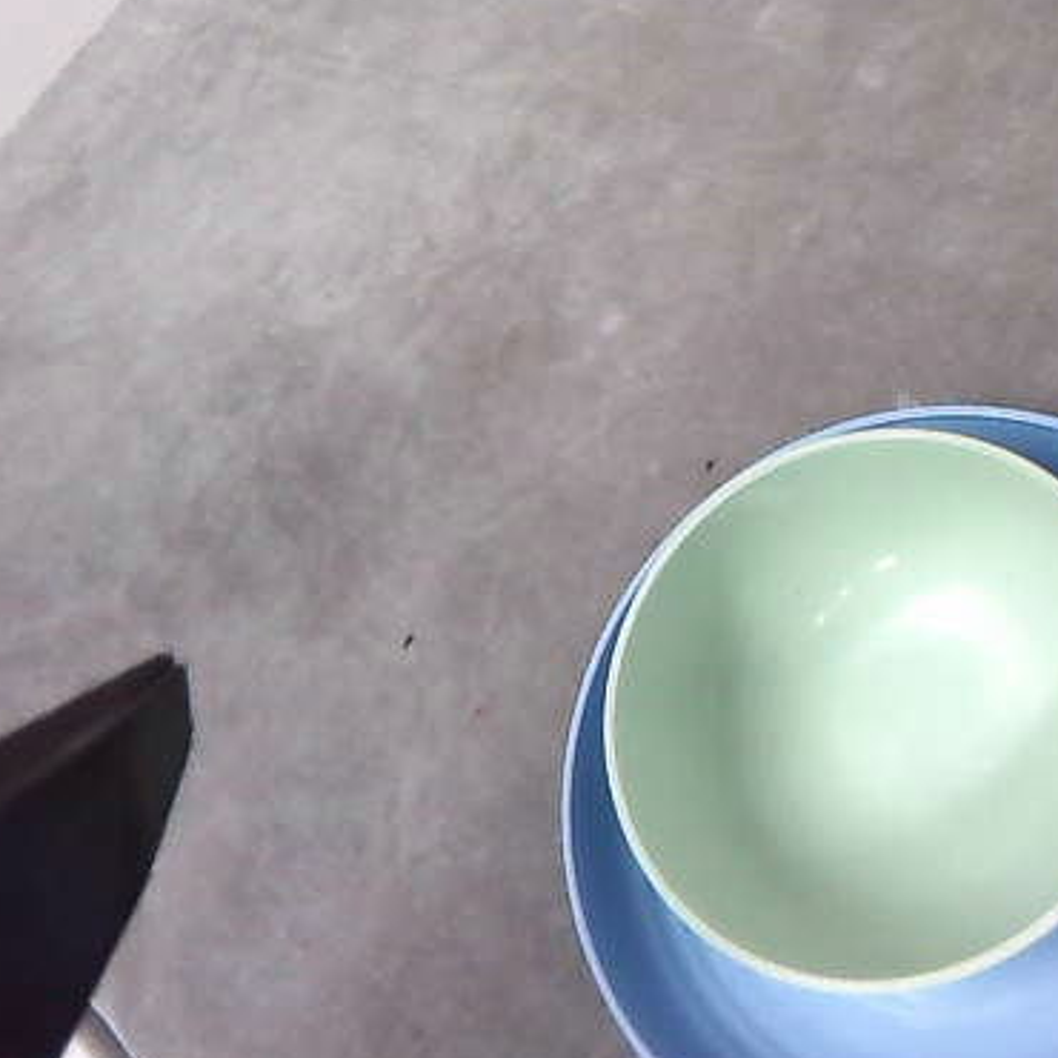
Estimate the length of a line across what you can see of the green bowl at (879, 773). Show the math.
Physical span ≈ 13.5 cm
Edges: (858, 989), (900, 430)
Apparent span = √((900 − 858)² + (989 − 430)²) = 561 px
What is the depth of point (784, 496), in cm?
35.7
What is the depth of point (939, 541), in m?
0.361
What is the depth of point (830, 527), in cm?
36.5
